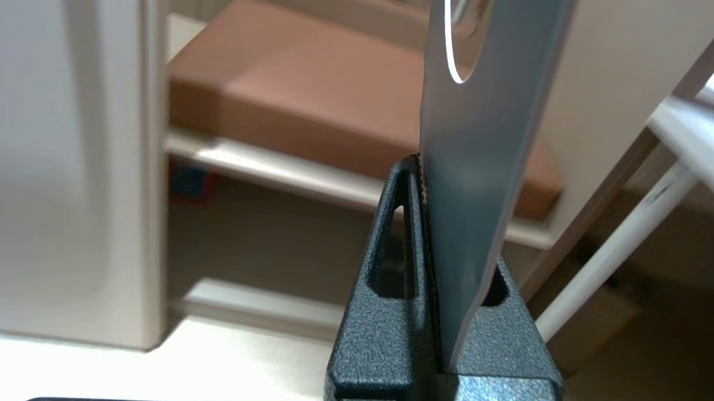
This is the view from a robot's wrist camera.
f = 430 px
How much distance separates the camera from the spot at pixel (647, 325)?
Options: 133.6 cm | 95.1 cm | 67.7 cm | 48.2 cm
133.6 cm
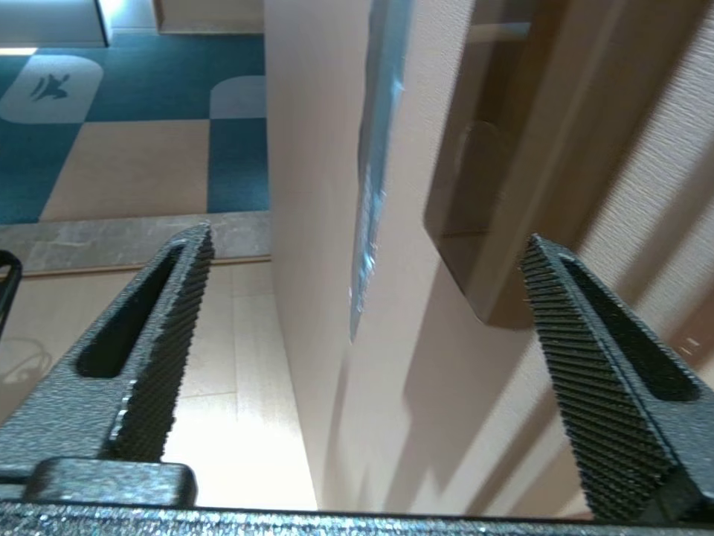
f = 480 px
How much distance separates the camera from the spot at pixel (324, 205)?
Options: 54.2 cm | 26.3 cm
54.2 cm
